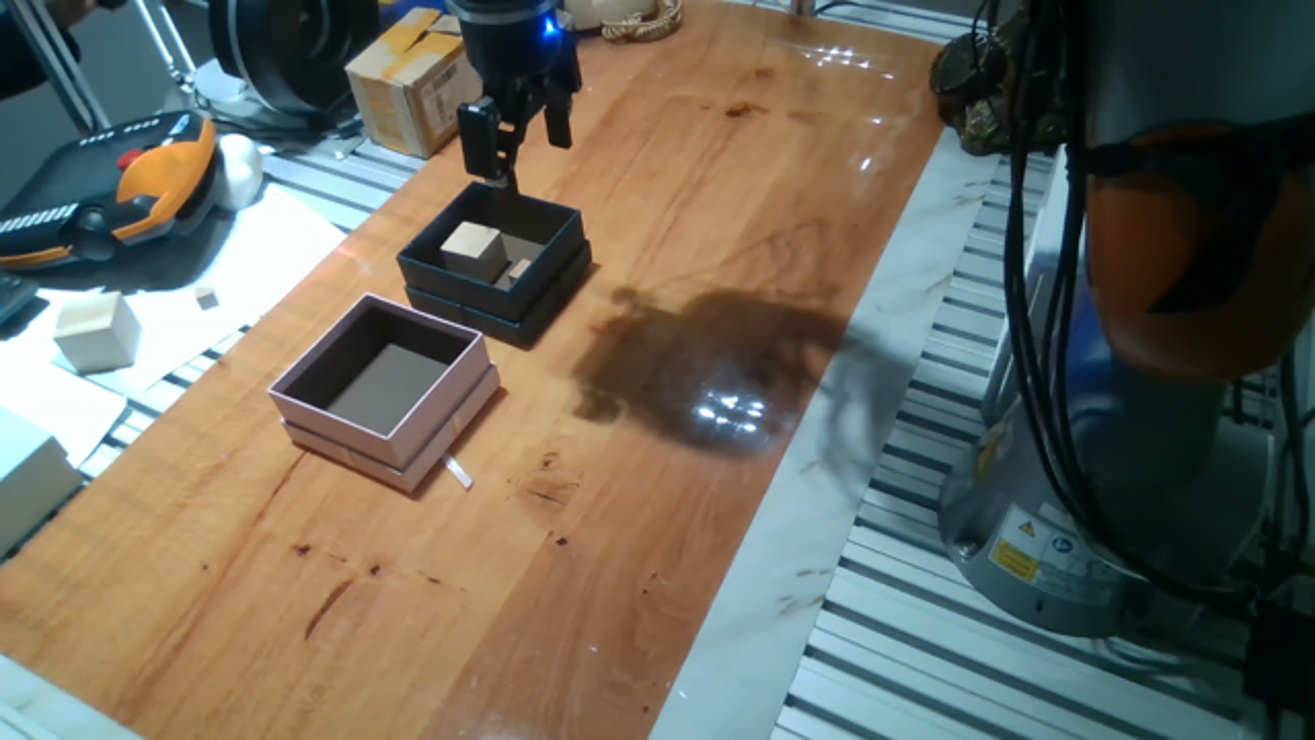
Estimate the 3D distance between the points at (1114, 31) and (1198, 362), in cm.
17.6
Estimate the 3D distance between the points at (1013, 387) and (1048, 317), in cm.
5.8
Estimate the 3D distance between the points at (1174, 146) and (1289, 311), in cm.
10.2
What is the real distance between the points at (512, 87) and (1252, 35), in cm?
50.0
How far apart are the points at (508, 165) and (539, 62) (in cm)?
8.8
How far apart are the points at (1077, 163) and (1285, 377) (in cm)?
15.5
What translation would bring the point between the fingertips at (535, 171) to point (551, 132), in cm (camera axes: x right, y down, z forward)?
1.3, -3.9, 1.8
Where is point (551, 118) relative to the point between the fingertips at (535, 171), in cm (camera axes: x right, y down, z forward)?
1.4, -4.9, 0.5
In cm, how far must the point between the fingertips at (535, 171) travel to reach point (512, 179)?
5.5
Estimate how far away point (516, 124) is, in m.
0.758
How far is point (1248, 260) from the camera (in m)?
0.465
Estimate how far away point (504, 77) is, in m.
0.725
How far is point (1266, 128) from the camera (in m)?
0.446
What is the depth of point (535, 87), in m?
0.772
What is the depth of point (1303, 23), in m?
0.429
